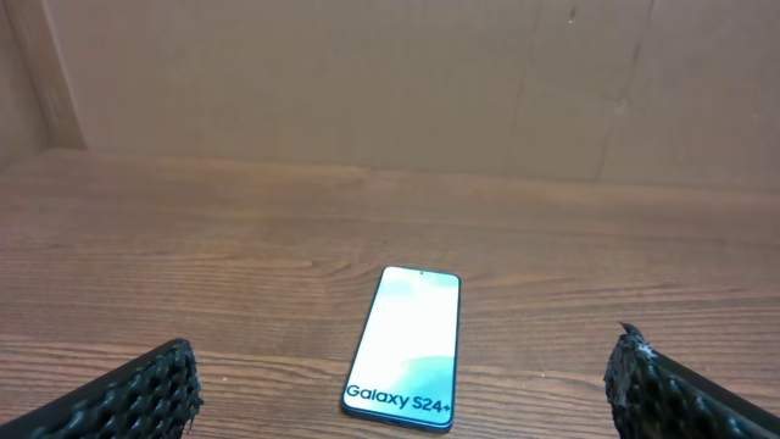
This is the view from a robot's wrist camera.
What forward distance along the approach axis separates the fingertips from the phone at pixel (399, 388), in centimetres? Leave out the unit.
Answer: 12.2
